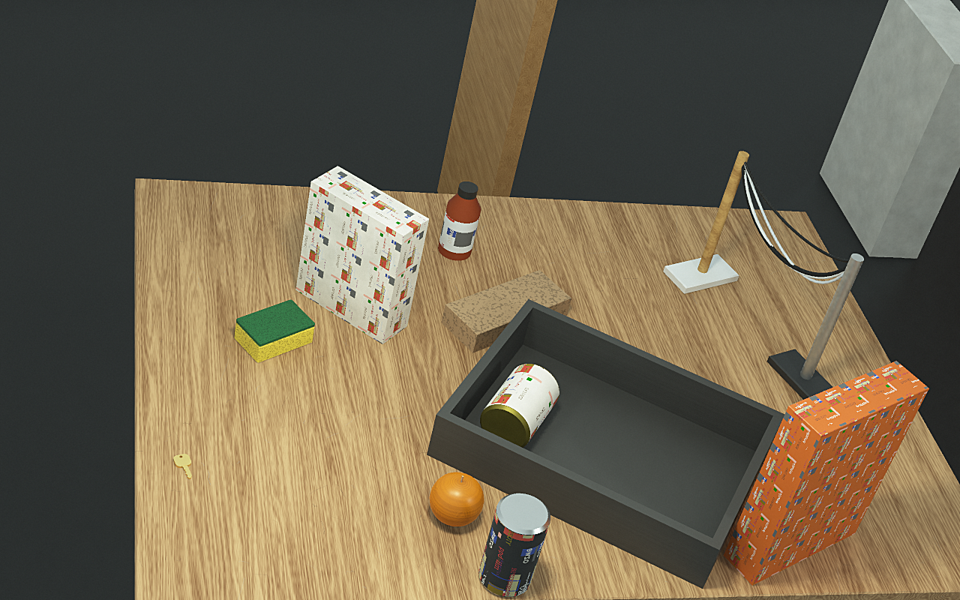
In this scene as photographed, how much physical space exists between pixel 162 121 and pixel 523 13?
1.247m

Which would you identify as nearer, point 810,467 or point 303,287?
point 810,467

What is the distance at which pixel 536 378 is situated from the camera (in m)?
2.017

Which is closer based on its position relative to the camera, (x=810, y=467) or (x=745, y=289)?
(x=810, y=467)

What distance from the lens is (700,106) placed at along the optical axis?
15.257ft

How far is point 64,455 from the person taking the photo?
119.38 inches

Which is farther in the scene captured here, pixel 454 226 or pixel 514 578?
pixel 454 226

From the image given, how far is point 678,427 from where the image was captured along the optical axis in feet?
6.911

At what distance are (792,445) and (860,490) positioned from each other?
202 millimetres

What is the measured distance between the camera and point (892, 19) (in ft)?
13.380

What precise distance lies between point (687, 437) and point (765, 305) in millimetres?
378

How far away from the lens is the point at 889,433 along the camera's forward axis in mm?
1855

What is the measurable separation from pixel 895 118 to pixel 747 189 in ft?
6.401

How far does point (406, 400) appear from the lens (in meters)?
2.048

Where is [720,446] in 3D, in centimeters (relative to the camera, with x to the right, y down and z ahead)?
(34.0, 20.7, 209.1)

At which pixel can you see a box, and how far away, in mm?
[499, 308], 2185 mm

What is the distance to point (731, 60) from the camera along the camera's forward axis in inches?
194.02

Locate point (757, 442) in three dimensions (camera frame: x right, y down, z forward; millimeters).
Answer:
(391, 201, 2088)
